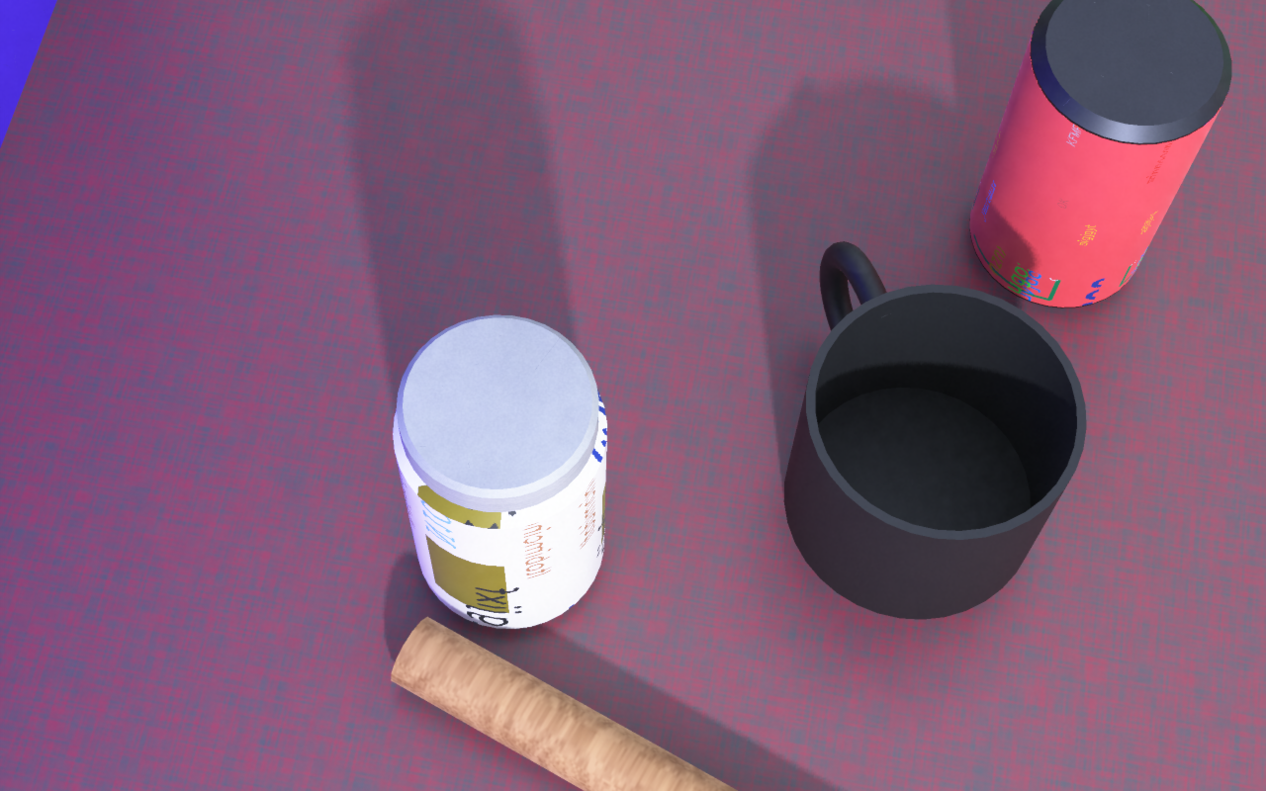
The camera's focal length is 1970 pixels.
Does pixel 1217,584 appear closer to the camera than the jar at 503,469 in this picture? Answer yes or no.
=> no
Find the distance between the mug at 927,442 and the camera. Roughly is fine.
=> 71 cm
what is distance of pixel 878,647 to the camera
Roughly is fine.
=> 68 cm
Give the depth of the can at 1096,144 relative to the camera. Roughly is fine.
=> 64 cm
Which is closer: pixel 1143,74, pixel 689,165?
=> pixel 1143,74
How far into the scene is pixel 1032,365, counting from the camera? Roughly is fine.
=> 66 cm
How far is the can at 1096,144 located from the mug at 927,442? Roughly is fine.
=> 13 cm
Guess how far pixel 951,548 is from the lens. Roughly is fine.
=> 62 cm
